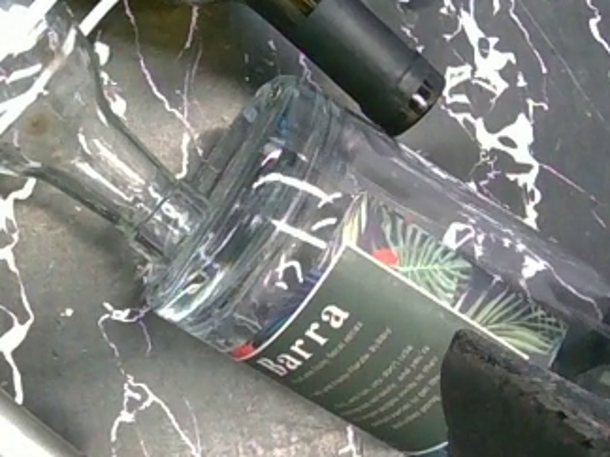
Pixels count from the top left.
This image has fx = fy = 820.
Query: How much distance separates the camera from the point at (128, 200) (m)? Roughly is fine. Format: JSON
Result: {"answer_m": 0.26}
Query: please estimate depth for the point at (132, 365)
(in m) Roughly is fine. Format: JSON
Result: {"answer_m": 0.30}
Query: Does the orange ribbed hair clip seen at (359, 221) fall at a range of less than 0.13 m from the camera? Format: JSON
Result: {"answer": null}
